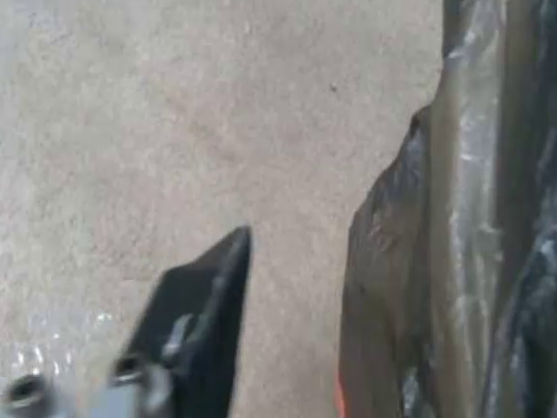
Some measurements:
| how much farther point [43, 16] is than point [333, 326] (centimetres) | 5.1 |
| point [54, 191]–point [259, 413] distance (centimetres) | 15.9 |
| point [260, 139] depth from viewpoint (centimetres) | 33.5 |
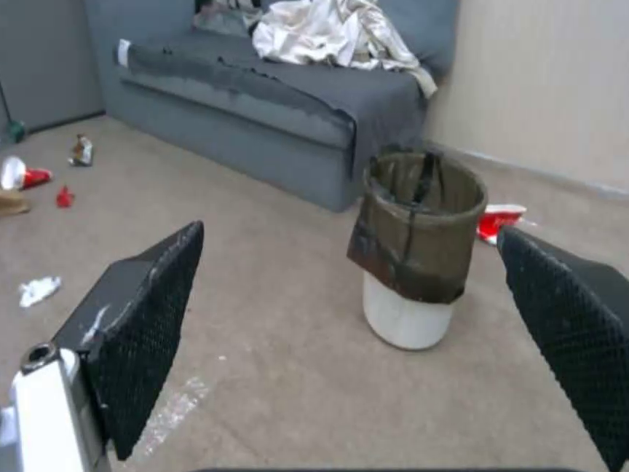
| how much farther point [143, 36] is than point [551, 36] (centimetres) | 34.6 |
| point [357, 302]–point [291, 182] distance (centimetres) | 48.2 |
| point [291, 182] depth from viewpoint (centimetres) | 120.3 |
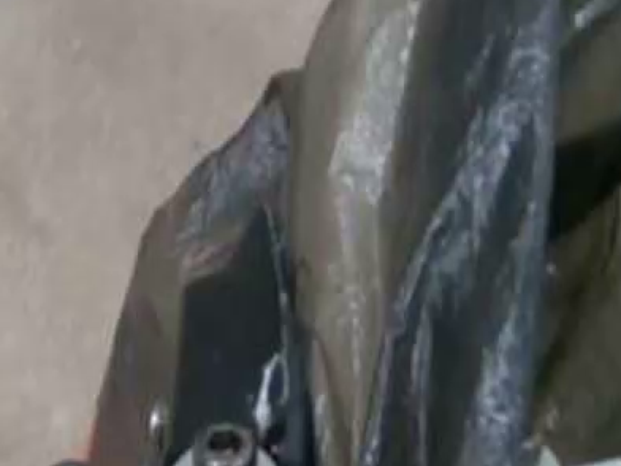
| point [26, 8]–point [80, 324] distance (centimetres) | 13.7 |
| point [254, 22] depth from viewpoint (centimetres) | 46.4 |
